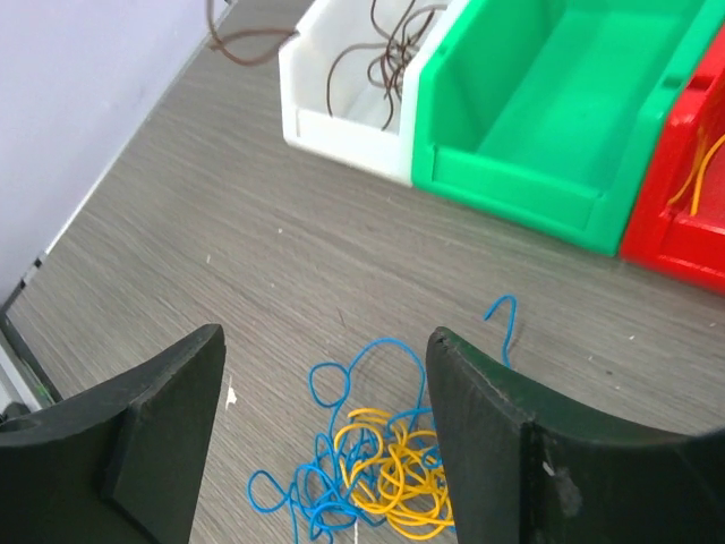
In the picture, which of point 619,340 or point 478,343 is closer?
point 619,340

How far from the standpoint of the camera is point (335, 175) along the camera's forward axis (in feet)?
1.226

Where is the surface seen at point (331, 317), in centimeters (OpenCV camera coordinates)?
(-2.1, 3.0, 32.2)

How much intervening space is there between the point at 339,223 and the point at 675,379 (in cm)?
21.7

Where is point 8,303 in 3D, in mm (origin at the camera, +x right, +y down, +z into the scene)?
(-401, 35, 526)

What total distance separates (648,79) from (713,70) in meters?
0.108

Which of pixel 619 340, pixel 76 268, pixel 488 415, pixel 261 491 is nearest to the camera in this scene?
pixel 488 415

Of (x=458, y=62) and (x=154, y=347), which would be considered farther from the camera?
(x=154, y=347)

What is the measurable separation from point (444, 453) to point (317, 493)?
172mm

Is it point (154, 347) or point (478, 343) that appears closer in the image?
point (478, 343)

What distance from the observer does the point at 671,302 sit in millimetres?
245

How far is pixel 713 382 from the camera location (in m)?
0.224

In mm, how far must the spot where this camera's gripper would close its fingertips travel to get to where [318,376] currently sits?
166

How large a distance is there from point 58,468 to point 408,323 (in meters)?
0.249

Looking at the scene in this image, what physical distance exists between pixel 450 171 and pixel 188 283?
0.231m

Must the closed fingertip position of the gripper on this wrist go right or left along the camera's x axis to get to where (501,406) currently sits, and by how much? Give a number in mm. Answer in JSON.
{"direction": "right", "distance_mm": 37}

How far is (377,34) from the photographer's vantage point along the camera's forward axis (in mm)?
387

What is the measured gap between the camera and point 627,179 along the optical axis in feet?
0.718

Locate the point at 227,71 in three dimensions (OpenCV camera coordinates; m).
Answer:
(-0.141, -0.207, 0.501)

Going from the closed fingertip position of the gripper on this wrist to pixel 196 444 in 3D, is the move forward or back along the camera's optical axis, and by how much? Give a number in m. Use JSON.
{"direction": "back", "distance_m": 0.032}

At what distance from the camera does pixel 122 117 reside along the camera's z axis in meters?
0.599

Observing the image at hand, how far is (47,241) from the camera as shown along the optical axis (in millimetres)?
585

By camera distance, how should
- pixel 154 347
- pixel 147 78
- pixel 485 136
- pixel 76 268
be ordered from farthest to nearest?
pixel 147 78 → pixel 76 268 → pixel 154 347 → pixel 485 136

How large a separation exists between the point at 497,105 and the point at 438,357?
0.787ft

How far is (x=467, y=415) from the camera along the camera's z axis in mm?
108

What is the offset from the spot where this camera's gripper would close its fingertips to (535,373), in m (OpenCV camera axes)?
(0.101, 0.032, 0.108)

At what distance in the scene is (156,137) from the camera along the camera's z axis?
508 mm
